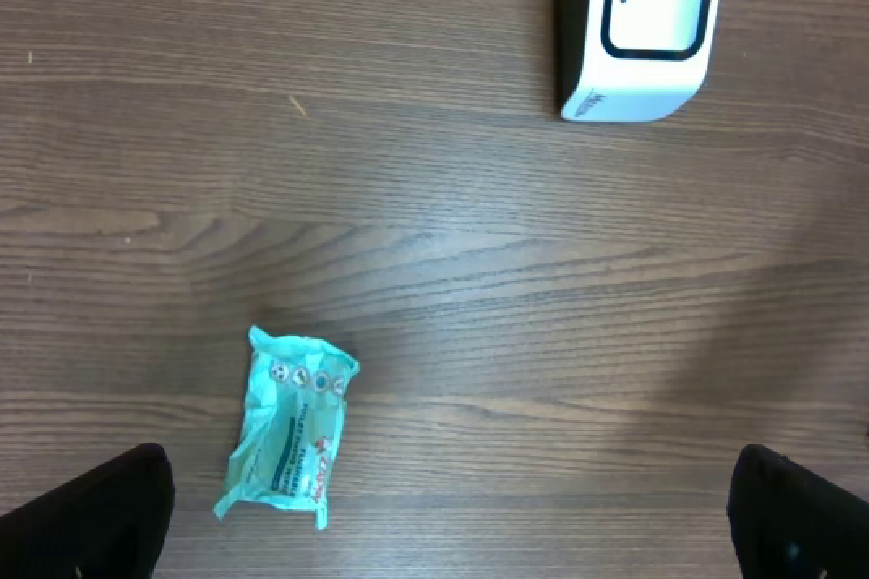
Before grasping the white scanner, should you move the gripper right? Yes
Does the teal wipes pack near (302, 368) appear on the left or right relative to the tool tip? Left
How far is the white scanner from the tool's pointing line, up or down, in the wrist camera image? Up 7.0 centimeters
After going 30 centimeters forward, am I still short of the teal wipes pack? No
By how much should the gripper move forward to bring its tips level with the white scanner? 30.4 centimeters
